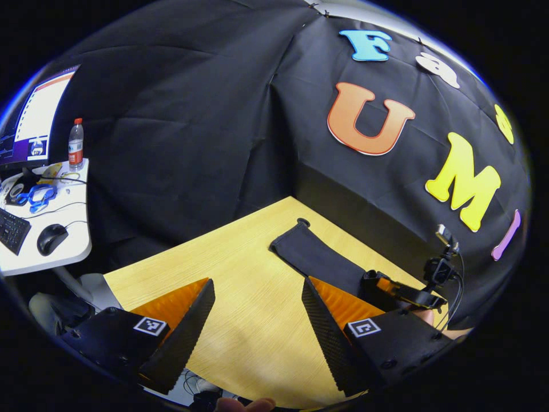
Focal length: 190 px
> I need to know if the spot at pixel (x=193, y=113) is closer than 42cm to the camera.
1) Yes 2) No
2
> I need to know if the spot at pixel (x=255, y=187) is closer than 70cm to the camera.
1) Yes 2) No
2
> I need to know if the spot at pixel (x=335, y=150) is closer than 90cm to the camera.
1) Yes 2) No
1
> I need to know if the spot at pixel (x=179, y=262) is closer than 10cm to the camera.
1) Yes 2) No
2
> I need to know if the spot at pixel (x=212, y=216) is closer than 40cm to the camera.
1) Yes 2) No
2
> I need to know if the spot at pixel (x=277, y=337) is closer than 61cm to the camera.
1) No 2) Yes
2
